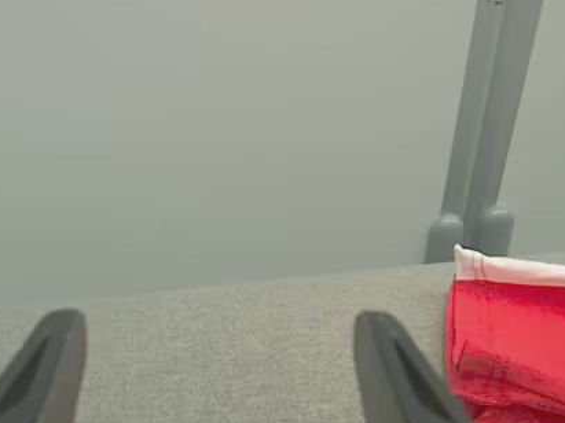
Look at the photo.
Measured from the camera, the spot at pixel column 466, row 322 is 35.5 cm away.
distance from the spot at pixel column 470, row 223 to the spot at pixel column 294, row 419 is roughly 54.3 cm
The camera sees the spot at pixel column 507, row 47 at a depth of 71.5 cm.
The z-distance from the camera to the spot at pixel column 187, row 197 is 69.8 cm.
